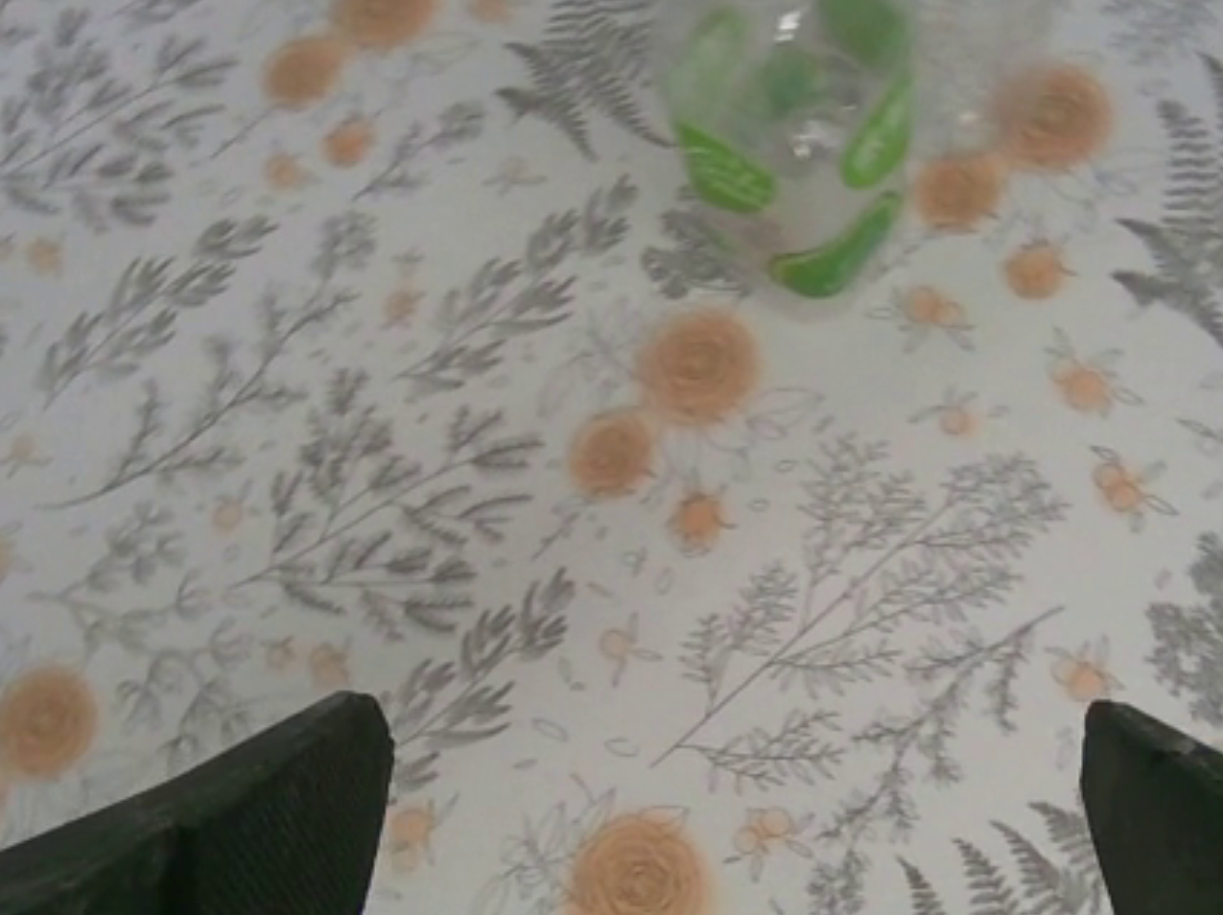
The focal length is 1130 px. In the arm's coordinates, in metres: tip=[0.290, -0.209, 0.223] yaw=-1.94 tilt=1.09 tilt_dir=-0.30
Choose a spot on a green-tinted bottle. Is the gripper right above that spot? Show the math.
Green-tinted bottle: at (789, 116)
Going straight down, the gripper lands at: (824, 783)
Error right in the picture: about 0.000 m
Error up in the picture: about 0.161 m
Picture right, in the arm's axes = (cos(yaw), sin(yaw)) = (cos(-1.94), sin(-1.94)) = (-0.361, -0.933)
Picture up, in the arm's axes = (-sin(yaw), cos(yaw)) = (0.933, -0.361)
Move = error right * picture right + error up * picture up = 0.000 * (-0.361, -0.933) + 0.161 * (0.933, -0.361) = (0.150, -0.058) m
New position = tip + move = (0.290, -0.209) + (0.150, -0.058) = (0.440, -0.267) m
Distance to move = sqrt(0.150^2 + (-0.058)^2) = 0.161 m
Lined up (within 0.02 m)? 0.161 >= 0.02, so no
